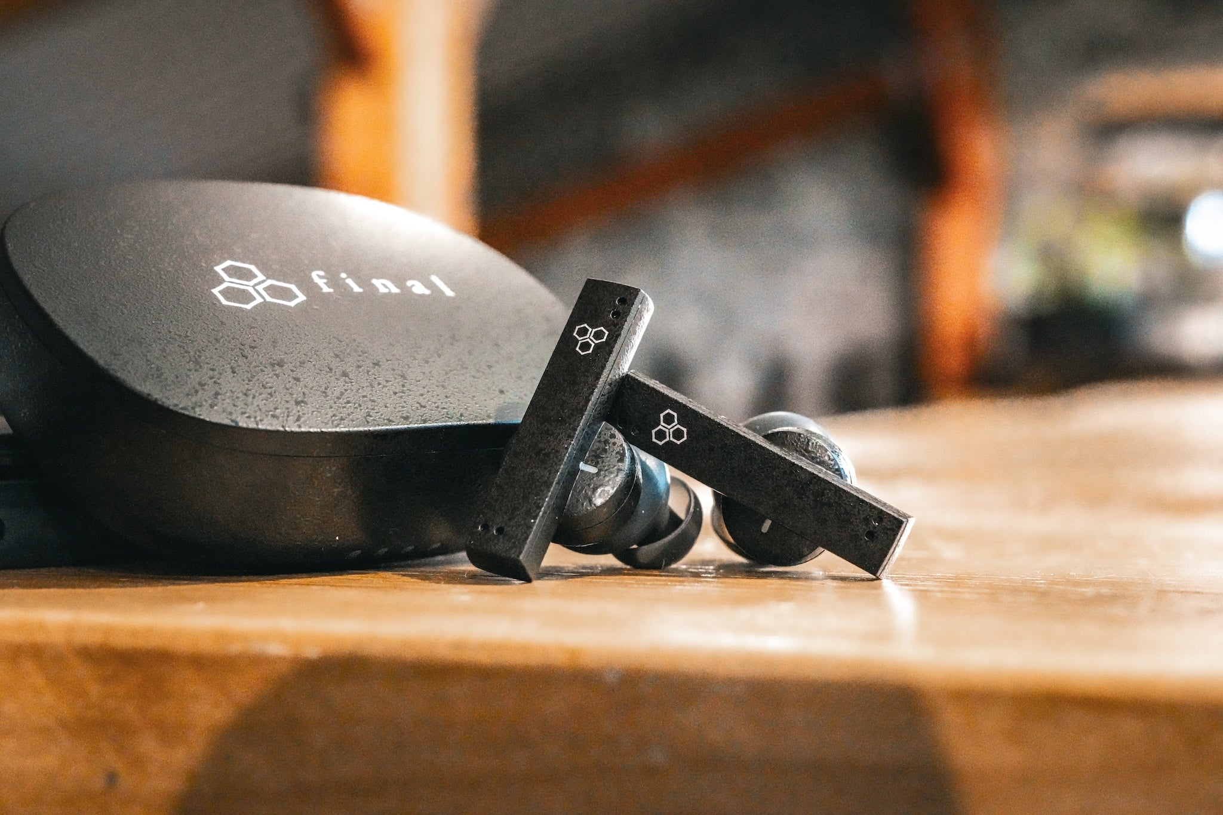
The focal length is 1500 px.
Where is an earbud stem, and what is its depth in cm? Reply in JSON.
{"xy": [758, 474], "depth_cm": 15.7}
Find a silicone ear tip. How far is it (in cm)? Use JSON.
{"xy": [670, 538], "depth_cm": 17.5}
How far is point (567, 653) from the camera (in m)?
0.120
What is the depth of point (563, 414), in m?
0.156
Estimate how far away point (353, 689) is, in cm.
12.2
